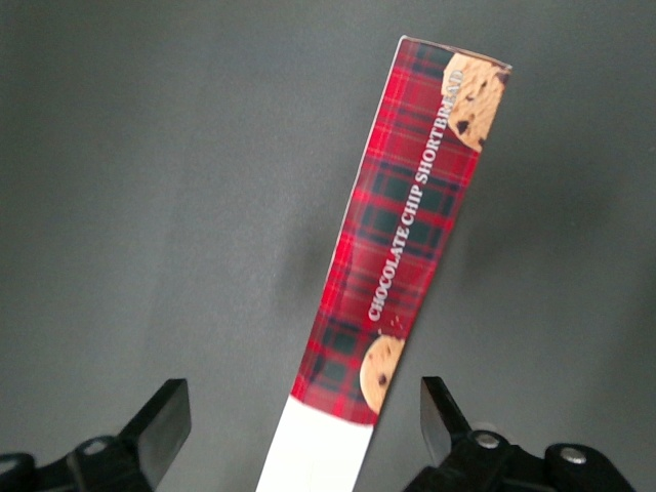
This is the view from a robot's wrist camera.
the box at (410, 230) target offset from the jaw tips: right by 4.9cm, up by 5.8cm, forward by 2.8cm
